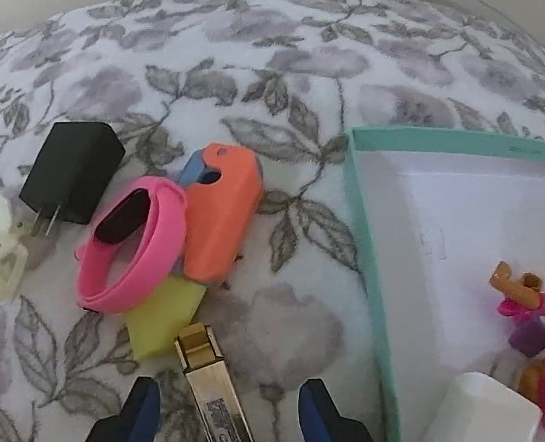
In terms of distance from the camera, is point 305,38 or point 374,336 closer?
point 374,336

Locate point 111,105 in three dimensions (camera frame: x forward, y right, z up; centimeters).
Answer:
(22.9, -10.5, 8.2)

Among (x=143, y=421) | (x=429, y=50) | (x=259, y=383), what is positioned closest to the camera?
(x=143, y=421)

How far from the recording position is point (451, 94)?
23.2 centimetres

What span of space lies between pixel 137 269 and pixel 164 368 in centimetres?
4.5

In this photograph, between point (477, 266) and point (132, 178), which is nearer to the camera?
point (477, 266)

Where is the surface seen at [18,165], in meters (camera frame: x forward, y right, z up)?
(0.205, -0.166, 0.045)

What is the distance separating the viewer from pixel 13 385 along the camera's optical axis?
13.3 centimetres

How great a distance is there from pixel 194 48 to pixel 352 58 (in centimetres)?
11.7

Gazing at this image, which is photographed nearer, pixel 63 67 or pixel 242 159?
pixel 242 159

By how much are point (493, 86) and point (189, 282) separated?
0.27 metres

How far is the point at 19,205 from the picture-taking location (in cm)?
19.0

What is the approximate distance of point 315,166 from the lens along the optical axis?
196mm

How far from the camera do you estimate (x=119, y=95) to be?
0.23 metres

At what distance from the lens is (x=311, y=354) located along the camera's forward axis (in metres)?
0.14

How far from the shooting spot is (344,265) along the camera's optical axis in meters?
0.17

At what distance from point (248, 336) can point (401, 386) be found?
0.222 ft

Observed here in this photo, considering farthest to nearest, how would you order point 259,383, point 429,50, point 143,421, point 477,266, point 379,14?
point 379,14, point 429,50, point 477,266, point 259,383, point 143,421

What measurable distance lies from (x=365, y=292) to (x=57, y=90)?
10.55 inches

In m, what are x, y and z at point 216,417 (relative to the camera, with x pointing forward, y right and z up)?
(0.114, -0.018, -0.067)

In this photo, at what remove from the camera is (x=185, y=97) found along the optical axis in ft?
0.75

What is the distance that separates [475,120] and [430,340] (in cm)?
15.6

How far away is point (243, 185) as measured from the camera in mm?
165
